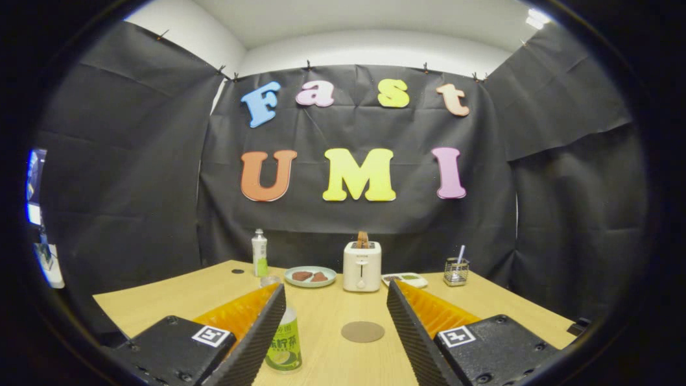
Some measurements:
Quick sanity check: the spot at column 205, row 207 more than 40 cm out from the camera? Yes.
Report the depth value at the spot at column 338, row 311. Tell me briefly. It's about 45.7 cm away.
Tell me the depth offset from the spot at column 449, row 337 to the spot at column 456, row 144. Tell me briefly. Something like 87.4 cm.
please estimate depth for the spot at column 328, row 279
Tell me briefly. Around 71.7 cm.
